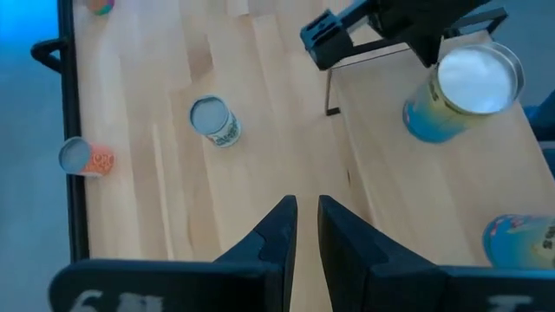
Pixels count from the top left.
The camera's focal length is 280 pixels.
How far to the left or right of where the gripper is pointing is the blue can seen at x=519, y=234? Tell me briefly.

About 205 millimeters right.

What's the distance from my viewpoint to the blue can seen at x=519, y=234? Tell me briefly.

About 250 millimeters.

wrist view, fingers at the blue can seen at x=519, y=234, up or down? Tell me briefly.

Down, in the camera frame.

